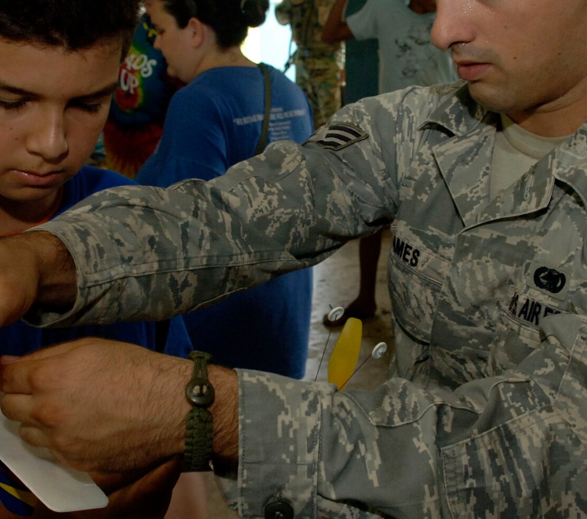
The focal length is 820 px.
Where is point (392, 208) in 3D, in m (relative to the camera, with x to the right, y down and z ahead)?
(0.15, -0.08, 1.24)

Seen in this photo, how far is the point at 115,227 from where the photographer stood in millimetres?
904

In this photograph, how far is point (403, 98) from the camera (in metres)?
1.26

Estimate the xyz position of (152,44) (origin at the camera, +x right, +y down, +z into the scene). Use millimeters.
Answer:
(-479, -729, 2746)

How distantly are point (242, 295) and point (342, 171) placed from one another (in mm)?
1092

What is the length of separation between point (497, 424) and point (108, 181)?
0.74 m

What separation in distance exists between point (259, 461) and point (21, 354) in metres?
0.43

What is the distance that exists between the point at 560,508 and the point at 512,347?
1.12 feet

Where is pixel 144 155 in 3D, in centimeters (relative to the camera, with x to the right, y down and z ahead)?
(-52, -36, 283)

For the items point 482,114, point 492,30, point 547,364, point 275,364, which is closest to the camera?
point 547,364

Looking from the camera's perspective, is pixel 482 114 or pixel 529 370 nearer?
pixel 529 370

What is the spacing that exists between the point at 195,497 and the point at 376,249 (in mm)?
2310

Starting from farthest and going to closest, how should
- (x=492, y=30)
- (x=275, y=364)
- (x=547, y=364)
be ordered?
(x=275, y=364) → (x=492, y=30) → (x=547, y=364)

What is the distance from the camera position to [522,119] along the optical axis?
113 centimetres

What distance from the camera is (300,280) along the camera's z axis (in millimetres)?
2385

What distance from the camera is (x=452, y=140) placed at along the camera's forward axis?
1.17 metres

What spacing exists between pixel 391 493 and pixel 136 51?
236cm

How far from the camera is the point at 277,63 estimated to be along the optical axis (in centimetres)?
867

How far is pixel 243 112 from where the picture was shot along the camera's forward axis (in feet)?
7.53

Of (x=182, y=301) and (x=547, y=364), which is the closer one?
(x=547, y=364)

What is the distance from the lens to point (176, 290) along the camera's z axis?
96cm

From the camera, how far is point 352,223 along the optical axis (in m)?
1.18

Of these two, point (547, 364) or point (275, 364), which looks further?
point (275, 364)
